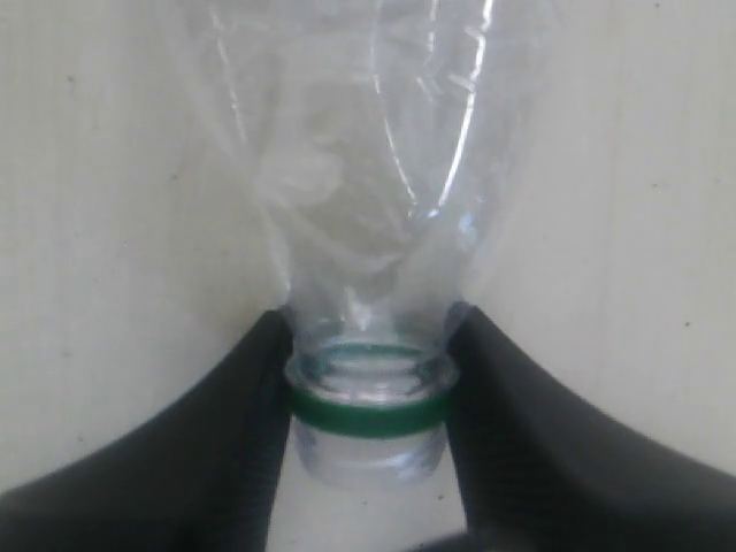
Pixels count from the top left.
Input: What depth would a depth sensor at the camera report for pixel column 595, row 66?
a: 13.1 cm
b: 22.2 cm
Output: a
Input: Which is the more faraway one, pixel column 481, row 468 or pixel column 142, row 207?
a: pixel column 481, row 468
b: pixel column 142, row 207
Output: b
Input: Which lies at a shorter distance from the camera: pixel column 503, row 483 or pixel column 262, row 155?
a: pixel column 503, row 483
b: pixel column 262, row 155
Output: a
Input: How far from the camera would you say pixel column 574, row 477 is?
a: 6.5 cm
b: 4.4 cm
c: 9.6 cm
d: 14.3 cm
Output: a
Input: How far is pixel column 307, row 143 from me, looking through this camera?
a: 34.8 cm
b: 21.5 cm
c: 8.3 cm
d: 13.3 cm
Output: d
